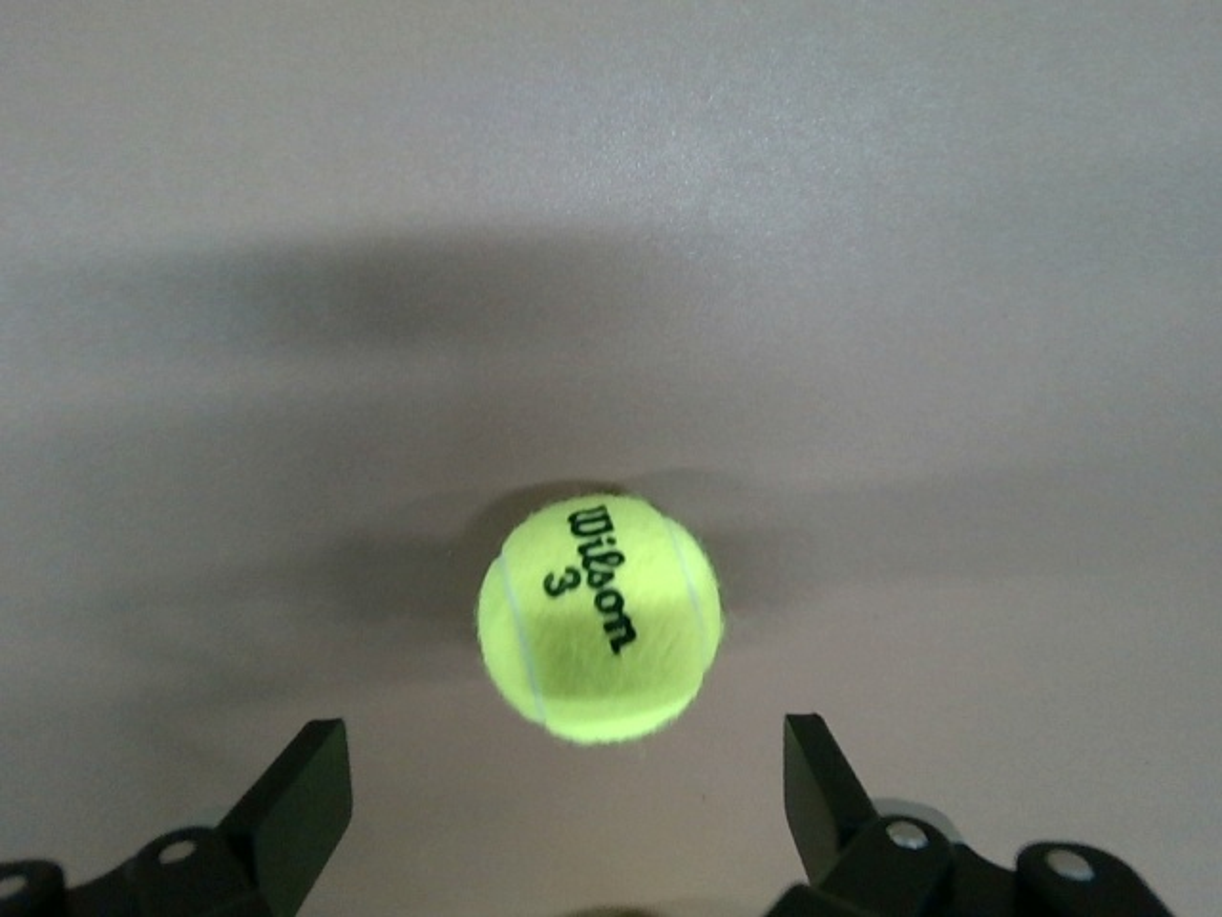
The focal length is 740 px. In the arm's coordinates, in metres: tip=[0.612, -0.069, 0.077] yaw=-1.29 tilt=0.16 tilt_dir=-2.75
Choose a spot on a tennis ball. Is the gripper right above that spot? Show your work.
Tennis ball: pixel (600, 602)
Spot straight below the gripper: (569, 677)
Offset right in the image ~ 0.008 m
Offset up in the image ~ 0.018 m
Image right, in the arm's axes = (cos(yaw), sin(yaw)) = (cos(-1.29), sin(-1.29)) = (0.277, -0.961)
Image up, in the arm's axes = (-sin(yaw), cos(yaw)) = (0.961, 0.277)
Move = offset right * image right + offset up * image up = 0.008 * (0.277, -0.961) + 0.018 * (0.961, 0.277) = (0.020, -0.003) m
New position = tip + move = (0.612, -0.069) + (0.020, -0.003) = (0.632, -0.072) m
Distance to move = sqrt(0.020**2 + (-0.003)**2) = 0.02022 m
Lined up (within 0.02 m)? 0.02022 >= 0.02, so no
